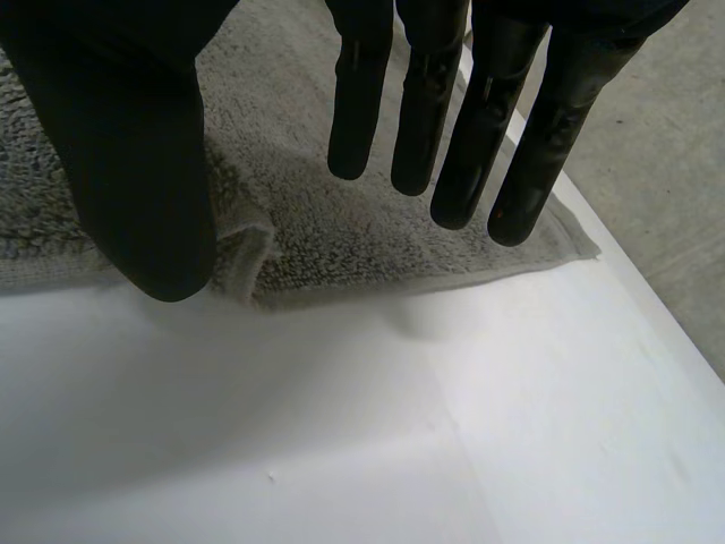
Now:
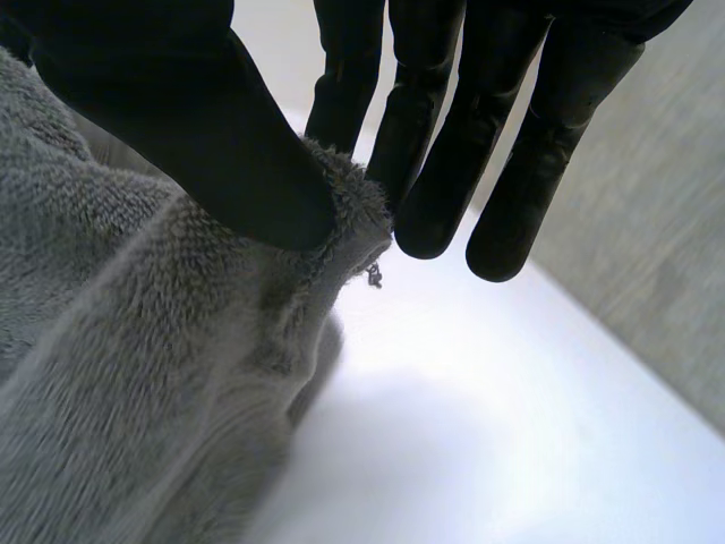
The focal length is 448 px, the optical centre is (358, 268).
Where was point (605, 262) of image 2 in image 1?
[672, 219]
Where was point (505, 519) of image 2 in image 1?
[586, 390]
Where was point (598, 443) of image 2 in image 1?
[656, 370]
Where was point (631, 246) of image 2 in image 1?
[709, 207]
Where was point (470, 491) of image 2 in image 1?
[554, 350]
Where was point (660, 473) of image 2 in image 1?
[706, 419]
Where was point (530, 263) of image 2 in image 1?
[587, 206]
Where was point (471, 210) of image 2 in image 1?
hidden
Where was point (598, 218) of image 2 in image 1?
[680, 171]
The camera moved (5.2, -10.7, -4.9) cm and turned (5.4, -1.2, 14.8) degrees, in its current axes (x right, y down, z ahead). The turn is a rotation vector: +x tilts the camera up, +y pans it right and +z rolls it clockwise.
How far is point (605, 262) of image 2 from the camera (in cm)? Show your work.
Match in image 1: (672, 219)
Lens distortion: small
With the camera's turn undone = (672, 219) rotated by (-5.4, 1.2, -14.8) degrees = (664, 181)
Shift in y = 181 − 262 = -81 px
Pixels from centre = 181 − 268 = -87 px
Depth = (focal length × move down − pixels from centre × move ahead) / shift = (448 × (-10.7) − (-87) × (-4.9)) / (-81) = (-4793.6 − 426.3) / (-81) = -5219.9 / (-81) = 64.4 cm
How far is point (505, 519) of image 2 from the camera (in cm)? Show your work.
Match in image 1: (586, 390)
Lens distortion: small
With the camera's turn undone = (586, 390) rotated by (-5.4, 1.2, -14.8) degrees = (634, 371)
Shift in y = 371 − 519 = -148 px
Pixels from centre = 371 − 268 = 103 px
Depth = (focal length × move down − pixels from centre × move ahead) / shift = (448 × (-10.7) − 103 × (-4.9)) / (-148) = (-4793.6 − (-504.7)) / (-148) = -4288.9 / (-148) = 29.0 cm
